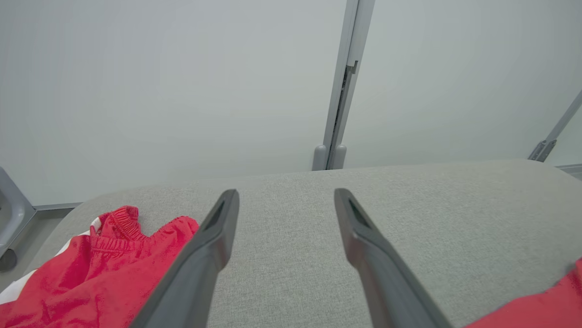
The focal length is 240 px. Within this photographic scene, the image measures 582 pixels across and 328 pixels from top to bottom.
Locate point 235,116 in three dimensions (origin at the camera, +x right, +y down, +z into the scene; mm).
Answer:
(-158, -135, 691)

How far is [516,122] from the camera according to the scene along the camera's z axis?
2.965 feet

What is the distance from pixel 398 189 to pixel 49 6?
781 mm

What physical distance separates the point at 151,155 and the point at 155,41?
32.4 centimetres

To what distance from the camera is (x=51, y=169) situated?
677 mm

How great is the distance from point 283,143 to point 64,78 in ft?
1.875

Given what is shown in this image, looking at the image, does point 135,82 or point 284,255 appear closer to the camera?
point 284,255

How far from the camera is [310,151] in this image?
814mm

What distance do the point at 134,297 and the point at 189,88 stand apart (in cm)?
52.7

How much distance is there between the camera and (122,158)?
0.702 meters

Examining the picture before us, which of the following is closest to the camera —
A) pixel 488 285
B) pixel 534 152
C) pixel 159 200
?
pixel 488 285

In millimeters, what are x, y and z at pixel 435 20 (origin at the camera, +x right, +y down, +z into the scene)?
(388, -385, 629)

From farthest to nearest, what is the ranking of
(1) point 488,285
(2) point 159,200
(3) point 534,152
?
1. (3) point 534,152
2. (2) point 159,200
3. (1) point 488,285

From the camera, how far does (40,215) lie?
775 mm

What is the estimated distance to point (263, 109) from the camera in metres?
0.694

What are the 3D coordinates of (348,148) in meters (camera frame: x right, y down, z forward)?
(0.199, -0.053, 0.840)

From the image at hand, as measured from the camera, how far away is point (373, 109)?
762mm

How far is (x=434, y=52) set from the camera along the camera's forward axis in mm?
682

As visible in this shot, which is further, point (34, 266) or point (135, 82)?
point (135, 82)

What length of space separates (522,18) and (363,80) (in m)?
0.502

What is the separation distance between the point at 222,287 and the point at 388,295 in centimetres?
25.5

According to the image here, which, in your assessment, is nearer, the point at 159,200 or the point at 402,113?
the point at 159,200

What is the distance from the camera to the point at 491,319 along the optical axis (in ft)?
0.800
